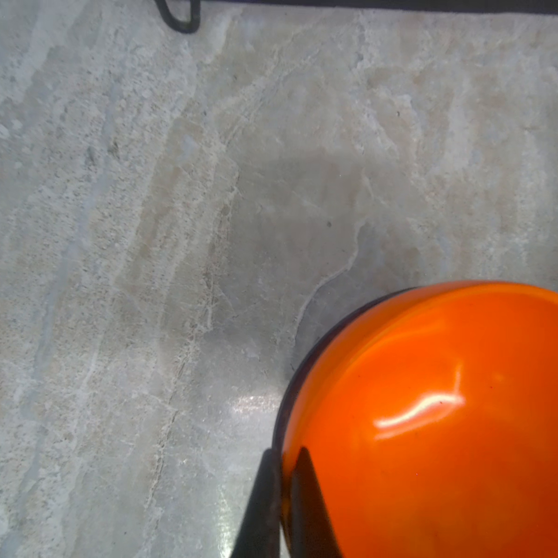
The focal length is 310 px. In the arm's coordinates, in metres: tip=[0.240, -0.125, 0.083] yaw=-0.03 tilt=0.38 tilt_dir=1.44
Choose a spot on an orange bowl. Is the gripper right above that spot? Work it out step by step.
Orange bowl: at (473, 410)
Spot straight below the gripper: (275, 373)
Gap right in the picture ≈ 0.079 m
Gap up in the picture ≈ 0.000 m
Picture right, in the arm's axes = (cos(yaw), sin(yaw)) = (cos(-0.03), sin(-0.03)) = (1.000, -0.030)
Picture up, in the arm's axes = (-sin(yaw), cos(yaw)) = (0.030, 1.000)
Move = gap right × picture right + gap up × picture up = 0.079 × (1.000, -0.030) + 0.000 × (0.030, 1.000) = (0.079, -0.002) m
Goal = tip + move = (0.240, -0.125) + (0.079, -0.002) = (0.319, -0.127) m
Distance to move = √(0.079² + (-0.002)²) = 0.079 m
Lined up (within 0.02 m)? 0.079 ≥ 0.02, so no
